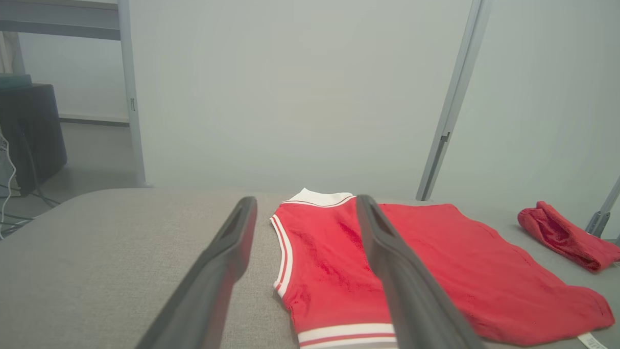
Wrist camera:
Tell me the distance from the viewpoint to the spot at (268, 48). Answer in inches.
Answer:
Roughly 27.9 inches.
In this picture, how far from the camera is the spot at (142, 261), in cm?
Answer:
Roughly 29.4 centimetres.
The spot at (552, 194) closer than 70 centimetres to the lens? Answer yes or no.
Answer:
No.
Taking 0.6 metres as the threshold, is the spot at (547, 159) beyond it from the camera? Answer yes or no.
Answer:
Yes.
